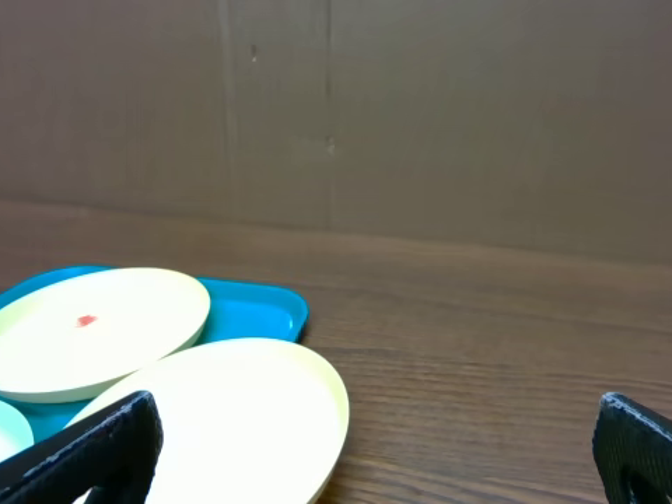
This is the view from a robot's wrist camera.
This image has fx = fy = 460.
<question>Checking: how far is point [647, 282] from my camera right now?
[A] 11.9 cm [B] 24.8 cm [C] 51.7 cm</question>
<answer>C</answer>
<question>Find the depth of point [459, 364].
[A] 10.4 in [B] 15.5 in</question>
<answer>B</answer>
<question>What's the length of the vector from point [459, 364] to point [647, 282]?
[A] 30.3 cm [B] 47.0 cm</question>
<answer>A</answer>
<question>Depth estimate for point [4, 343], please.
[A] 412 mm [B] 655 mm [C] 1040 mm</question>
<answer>A</answer>
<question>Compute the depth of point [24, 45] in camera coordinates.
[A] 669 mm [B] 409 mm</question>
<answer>A</answer>
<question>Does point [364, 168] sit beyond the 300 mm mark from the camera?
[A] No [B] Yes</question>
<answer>B</answer>
